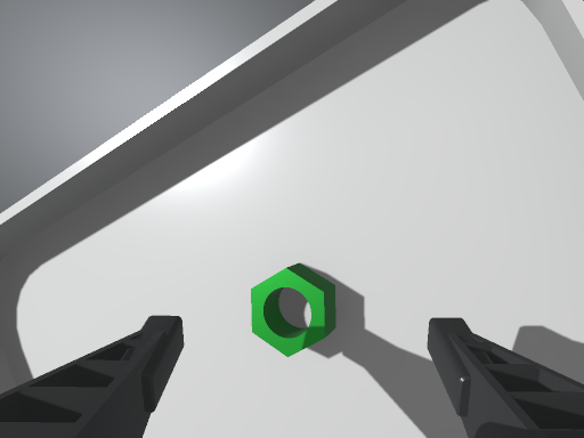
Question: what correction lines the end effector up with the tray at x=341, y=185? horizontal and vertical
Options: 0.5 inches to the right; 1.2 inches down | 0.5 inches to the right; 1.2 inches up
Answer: 0.5 inches to the right; 1.2 inches up

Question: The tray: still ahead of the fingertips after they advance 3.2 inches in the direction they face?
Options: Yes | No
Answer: No

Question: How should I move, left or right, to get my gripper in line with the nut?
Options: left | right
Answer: left

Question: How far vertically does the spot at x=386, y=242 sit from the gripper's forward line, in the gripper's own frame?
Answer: 0.5 inches up.

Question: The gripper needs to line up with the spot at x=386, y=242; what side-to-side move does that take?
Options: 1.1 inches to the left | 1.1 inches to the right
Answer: 1.1 inches to the right

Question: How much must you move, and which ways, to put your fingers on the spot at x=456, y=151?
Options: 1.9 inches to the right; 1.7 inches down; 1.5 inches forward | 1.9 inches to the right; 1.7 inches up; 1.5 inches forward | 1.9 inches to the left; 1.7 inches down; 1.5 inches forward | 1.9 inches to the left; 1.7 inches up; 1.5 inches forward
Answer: 1.9 inches to the right; 1.7 inches up; 1.5 inches forward

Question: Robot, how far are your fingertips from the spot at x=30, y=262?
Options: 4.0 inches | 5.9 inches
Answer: 5.9 inches

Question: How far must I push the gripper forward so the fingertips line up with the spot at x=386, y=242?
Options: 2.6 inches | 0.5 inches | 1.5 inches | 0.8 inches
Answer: 1.5 inches

